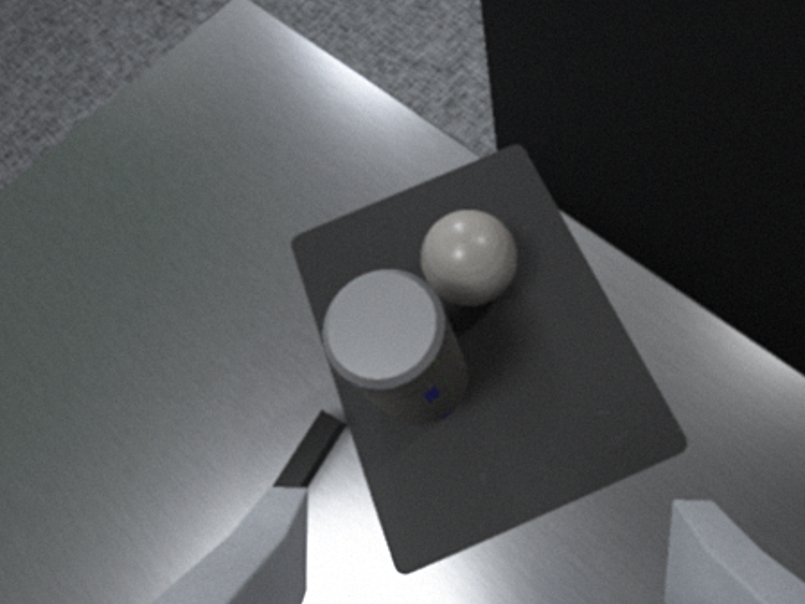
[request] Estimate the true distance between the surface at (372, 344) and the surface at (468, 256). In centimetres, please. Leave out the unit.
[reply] 10.4
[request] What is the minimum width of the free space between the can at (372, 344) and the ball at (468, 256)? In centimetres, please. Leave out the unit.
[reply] 1.9
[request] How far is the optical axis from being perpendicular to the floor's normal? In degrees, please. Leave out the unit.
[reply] 66
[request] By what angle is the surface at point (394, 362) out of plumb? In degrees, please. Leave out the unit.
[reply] 90
